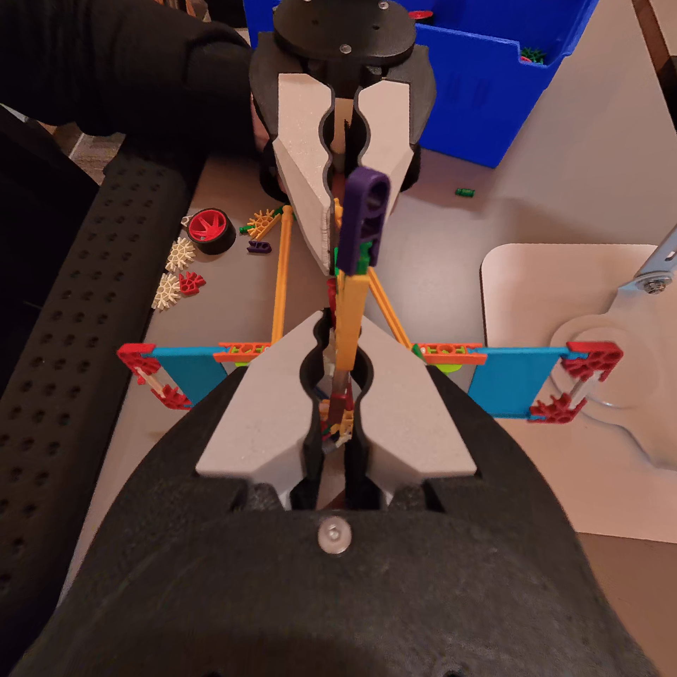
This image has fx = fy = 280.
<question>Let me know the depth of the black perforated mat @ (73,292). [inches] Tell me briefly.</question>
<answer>Estimated at 10.5 inches.</answer>
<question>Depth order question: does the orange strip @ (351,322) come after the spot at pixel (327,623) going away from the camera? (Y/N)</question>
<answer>Y</answer>
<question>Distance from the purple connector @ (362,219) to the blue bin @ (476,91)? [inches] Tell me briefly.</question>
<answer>About 10.6 inches, straight-line.</answer>
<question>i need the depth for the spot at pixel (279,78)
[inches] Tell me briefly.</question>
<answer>Close to 5.3 inches.</answer>
